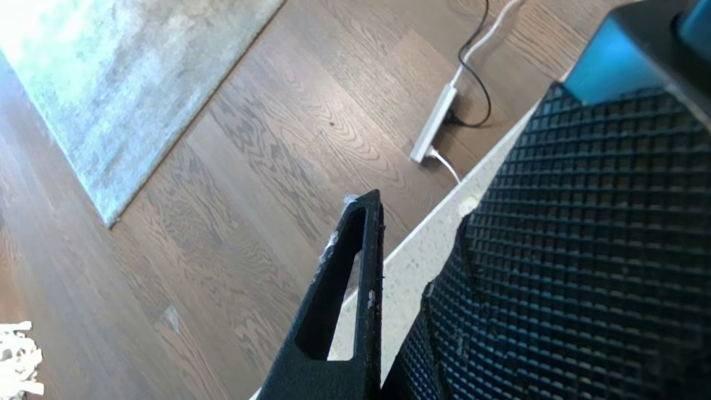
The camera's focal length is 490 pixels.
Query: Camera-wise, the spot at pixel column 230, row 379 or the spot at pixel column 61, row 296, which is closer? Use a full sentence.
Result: Between the spot at pixel column 230, row 379 and the spot at pixel column 61, row 296, the one that comes first in depth is the spot at pixel column 230, row 379.
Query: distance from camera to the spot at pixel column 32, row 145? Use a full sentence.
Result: From the lens, the spot at pixel column 32, row 145 is about 2.26 m away.
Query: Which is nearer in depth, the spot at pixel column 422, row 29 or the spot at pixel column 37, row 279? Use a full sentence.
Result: From the camera's viewpoint, the closer of the spot at pixel column 422, row 29 and the spot at pixel column 37, row 279 is the spot at pixel column 422, row 29.
